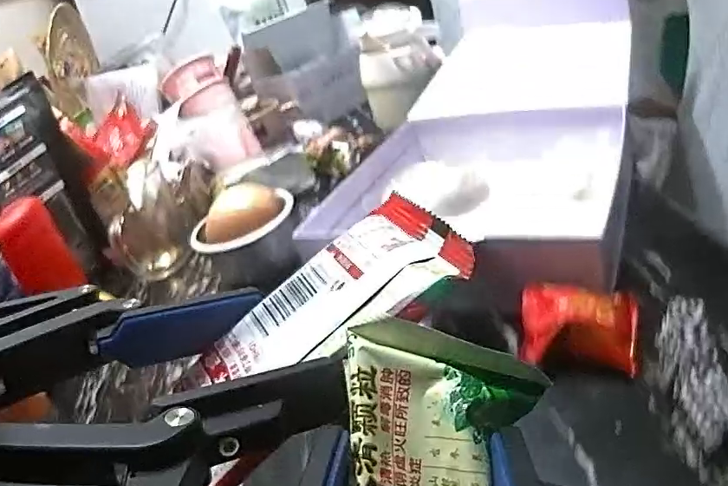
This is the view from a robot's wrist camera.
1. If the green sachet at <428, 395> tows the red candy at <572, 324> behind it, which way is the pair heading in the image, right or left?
left
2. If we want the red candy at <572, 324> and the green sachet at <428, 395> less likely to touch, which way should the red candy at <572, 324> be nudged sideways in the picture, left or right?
right
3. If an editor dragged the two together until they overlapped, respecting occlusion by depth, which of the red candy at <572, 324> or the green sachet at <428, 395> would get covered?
the red candy
